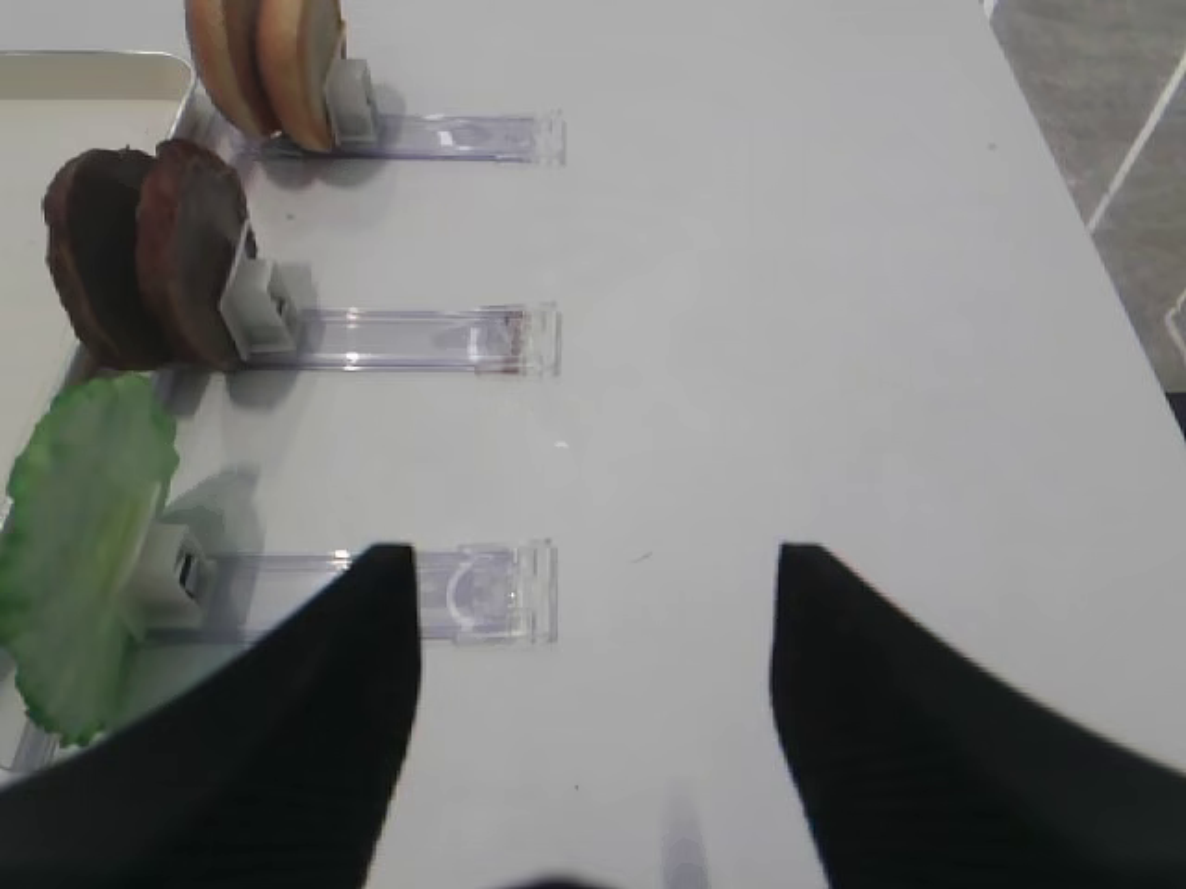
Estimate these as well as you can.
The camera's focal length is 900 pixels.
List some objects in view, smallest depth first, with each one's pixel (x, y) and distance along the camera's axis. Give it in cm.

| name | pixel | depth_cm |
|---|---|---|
| green lettuce leaf | [88, 484] | 27.2 |
| brown patty | [91, 206] | 34.2 |
| clear plastic rail | [499, 593] | 34.3 |
| brown patty | [193, 212] | 34.9 |
| bread bun slice | [221, 34] | 41.4 |
| clear plastic rail | [506, 339] | 41.8 |
| bread bun slice | [297, 41] | 42.0 |
| clear plastic rail | [529, 139] | 50.3 |
| white tray | [54, 106] | 51.1 |

